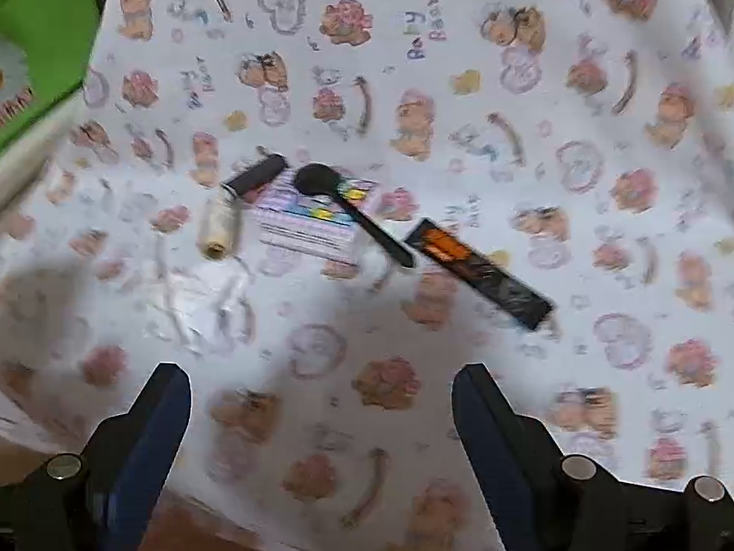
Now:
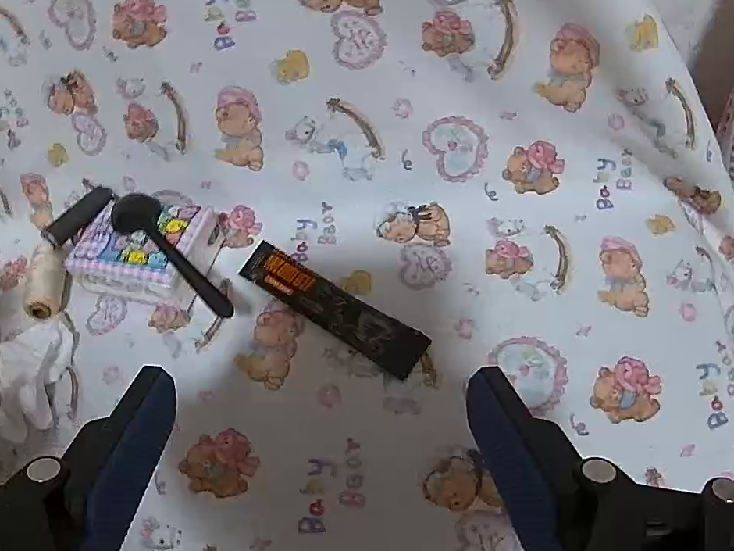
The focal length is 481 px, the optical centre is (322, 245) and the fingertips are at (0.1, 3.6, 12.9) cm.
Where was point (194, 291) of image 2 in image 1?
[377, 248]
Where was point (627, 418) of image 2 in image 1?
[690, 382]
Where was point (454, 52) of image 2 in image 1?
[590, 92]
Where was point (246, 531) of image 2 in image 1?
[408, 436]
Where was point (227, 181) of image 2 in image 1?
[394, 166]
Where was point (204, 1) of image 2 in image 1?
[406, 18]
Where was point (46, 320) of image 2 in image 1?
[220, 260]
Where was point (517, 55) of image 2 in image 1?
[635, 100]
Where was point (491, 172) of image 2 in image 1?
[602, 189]
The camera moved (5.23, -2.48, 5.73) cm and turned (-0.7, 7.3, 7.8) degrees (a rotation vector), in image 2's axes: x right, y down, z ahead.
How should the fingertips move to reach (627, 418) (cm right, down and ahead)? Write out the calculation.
Match in image 1: (690, 382)
Lens distortion: too large to triangulate
Estimated depth ≈ 15.2 cm
Right of the camera ≈ 11.9 cm
Down from the camera ≈ 6.8 cm
Offset = (right, down, depth) - fingertips = (11.9, 6.8, 15.2) - (0.1, 3.6, 12.9) = (11.8, 3.2, 2.3) cm
If I closed now, would that point be between the fingertips? no
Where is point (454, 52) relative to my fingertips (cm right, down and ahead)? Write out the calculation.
Match in image 1: (590, 92)
Lens distortion: too large to triangulate
Estimated depth ≈ 20.0 cm
Right of the camera ≈ 6.0 cm
Down from the camera ≈ -8.7 cm
Offset = (right, down, depth) - fingertips = (6.0, -8.7, 20.0) - (0.1, 3.6, 12.9) = (5.9, -12.3, 7.1) cm
If I closed now, would that point be between the fingertips? no
